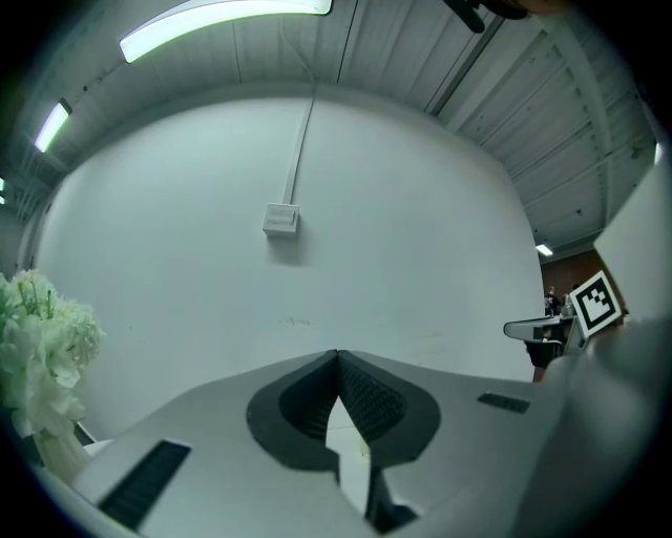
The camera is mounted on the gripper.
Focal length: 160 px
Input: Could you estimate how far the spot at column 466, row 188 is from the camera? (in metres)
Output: about 0.650 m
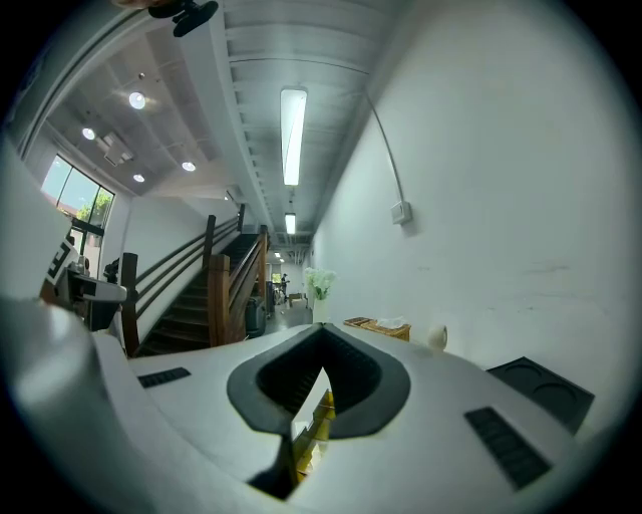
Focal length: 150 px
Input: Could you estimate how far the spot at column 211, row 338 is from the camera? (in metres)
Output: about 1.142 m
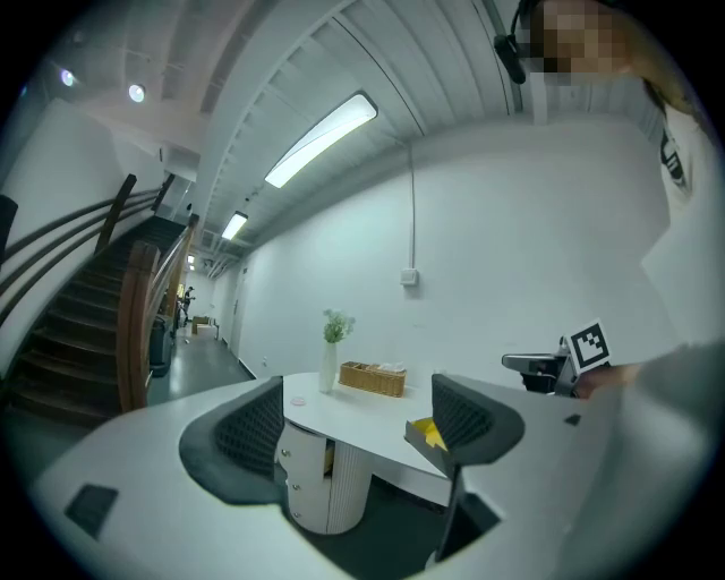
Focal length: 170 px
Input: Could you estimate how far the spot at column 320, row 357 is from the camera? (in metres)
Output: about 1.304 m
